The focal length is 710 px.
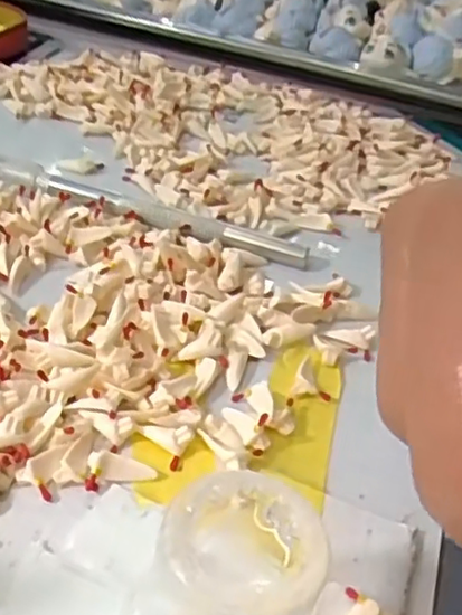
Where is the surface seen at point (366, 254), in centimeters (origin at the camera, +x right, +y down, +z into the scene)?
(4.8, -1.9, 26.2)

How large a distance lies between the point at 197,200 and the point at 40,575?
158mm

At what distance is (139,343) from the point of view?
0.657 ft

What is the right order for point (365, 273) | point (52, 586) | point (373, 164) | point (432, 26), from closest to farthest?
point (52, 586)
point (365, 273)
point (373, 164)
point (432, 26)

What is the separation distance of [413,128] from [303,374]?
178mm

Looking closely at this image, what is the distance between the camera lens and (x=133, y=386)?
0.18 metres

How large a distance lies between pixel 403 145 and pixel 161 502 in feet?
0.70

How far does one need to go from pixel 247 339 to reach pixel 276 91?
180 millimetres

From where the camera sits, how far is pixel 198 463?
172 millimetres

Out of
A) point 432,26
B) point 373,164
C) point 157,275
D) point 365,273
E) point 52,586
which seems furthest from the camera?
point 432,26

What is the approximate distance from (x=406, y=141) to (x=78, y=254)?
16.4cm

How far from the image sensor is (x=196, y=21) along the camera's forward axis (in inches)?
14.98

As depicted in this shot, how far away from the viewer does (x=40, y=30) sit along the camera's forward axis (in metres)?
0.40

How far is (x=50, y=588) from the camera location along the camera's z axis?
0.455ft

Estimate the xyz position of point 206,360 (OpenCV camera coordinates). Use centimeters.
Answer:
(-0.7, 1.5, 19.8)

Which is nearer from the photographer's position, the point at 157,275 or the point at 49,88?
the point at 157,275

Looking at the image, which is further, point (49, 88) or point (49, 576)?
point (49, 88)

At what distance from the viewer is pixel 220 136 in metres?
0.31

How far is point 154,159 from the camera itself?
28.9 centimetres

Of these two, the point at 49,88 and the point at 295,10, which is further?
the point at 295,10

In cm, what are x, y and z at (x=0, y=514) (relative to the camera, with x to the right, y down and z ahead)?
(-5.2, 4.7, 15.5)

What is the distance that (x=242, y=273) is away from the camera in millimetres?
234
